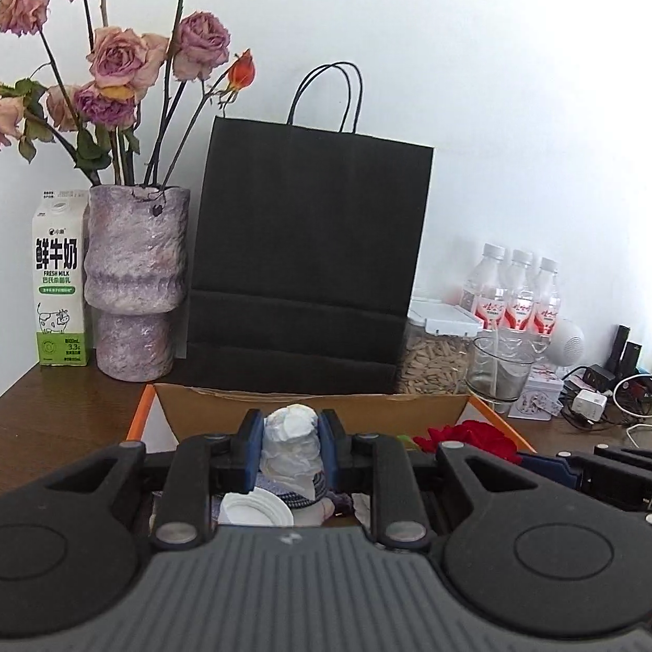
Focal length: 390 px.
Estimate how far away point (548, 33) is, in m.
0.426
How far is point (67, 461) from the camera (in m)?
0.302
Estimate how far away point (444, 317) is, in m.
0.469
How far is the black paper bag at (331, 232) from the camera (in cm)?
43.6
